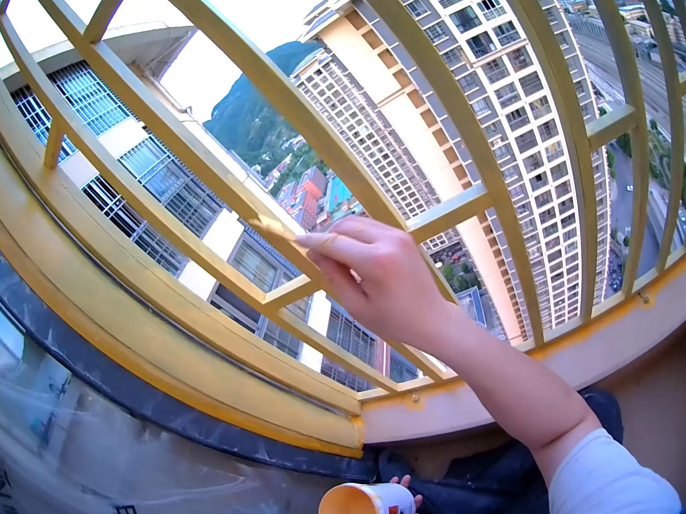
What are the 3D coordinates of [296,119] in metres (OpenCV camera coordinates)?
(-0.041, -0.122, 0.229)

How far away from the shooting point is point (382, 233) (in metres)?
0.220

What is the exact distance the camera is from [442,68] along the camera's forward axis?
184mm

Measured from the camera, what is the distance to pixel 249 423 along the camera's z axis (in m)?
0.408

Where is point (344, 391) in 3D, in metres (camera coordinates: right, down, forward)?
(0.005, 0.343, 0.664)

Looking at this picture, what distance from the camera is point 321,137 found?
241mm

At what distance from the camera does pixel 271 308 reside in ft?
1.391

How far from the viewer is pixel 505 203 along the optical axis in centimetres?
26.5

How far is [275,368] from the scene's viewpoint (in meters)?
0.527

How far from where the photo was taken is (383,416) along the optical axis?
0.604 m

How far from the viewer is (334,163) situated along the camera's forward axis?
0.842ft
